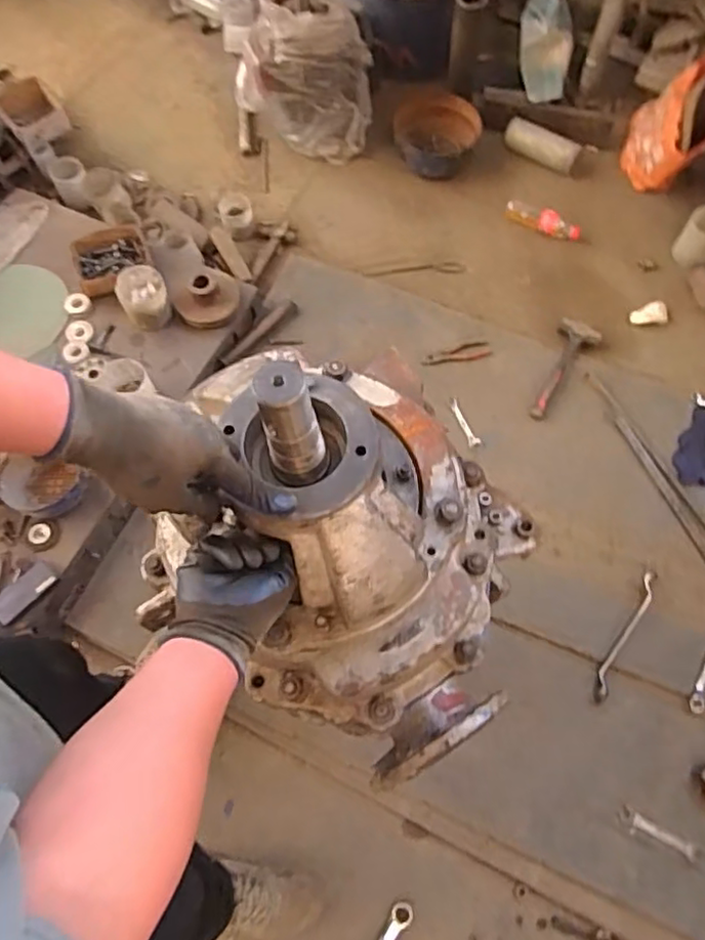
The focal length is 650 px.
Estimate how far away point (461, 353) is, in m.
1.70
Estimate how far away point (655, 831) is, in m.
1.27
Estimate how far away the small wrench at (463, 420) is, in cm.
163.5
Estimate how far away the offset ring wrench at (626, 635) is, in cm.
141.7
